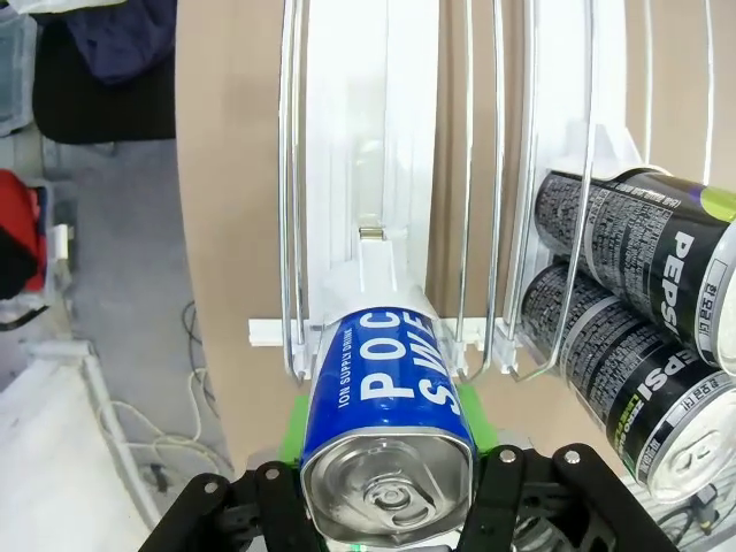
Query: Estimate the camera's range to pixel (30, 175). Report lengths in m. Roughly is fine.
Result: It's 0.99 m away.
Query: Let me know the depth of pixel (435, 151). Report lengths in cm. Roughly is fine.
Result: Maybe 21 cm.
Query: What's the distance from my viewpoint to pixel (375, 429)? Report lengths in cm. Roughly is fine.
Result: I'd say 10 cm.
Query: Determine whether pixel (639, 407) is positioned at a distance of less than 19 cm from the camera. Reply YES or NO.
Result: YES
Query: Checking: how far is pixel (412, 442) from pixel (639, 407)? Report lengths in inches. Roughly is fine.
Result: Around 3 in.
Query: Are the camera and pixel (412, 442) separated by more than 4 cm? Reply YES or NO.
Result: YES
